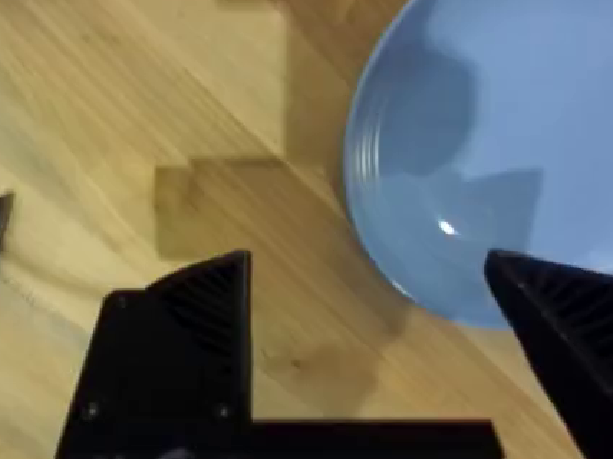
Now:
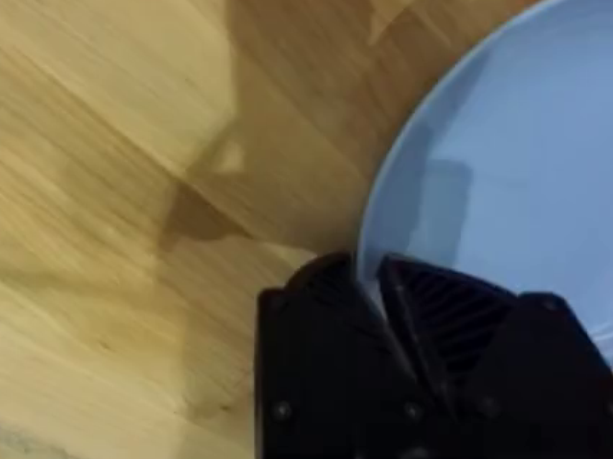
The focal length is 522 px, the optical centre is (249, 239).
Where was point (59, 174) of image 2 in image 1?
[183, 142]
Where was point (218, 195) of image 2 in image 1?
[299, 164]
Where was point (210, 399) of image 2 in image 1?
[285, 354]
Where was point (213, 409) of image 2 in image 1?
[286, 364]
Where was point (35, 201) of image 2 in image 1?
[164, 162]
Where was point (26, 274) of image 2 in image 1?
[151, 222]
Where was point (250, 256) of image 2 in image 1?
[322, 217]
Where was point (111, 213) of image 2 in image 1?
[217, 174]
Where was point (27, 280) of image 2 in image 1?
[151, 227]
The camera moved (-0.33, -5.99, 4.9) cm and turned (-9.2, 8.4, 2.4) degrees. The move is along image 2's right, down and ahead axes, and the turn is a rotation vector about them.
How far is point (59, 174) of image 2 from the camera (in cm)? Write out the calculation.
In image 1: (183, 142)
Lens distortion: small
Without the rotation = (183, 142) rotated by (9.2, -8.4, -2.4) degrees = (92, 52)
Parallax in y = 52 - 174 = -122 px
Pixels from centre = 52 - 239 = -187 px
Depth = (focal length · move down - pixels from centre · move ahead) / parallax = (522 · (-5.99) - (-187) · 4.9) / (-122) = (-3126.78 - (-916.3)) / (-122) = -2210.48 / (-122) = 18.1 cm
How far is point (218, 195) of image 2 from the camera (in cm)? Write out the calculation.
In image 1: (299, 164)
Lens distortion: small
Without the rotation = (299, 164) rotated by (9.2, -8.4, -2.4) degrees = (217, 75)
Parallax in y = 75 - 195 = -120 px
Pixels from centre = 75 - 239 = -164 px
Depth = (focal length · move down - pixels from centre · move ahead) / parallax = (522 · (-5.99) - (-164) · 4.9) / (-120) = (-3126.78 - (-803.6)) / (-120) = -2323.18 / (-120) = 19.4 cm
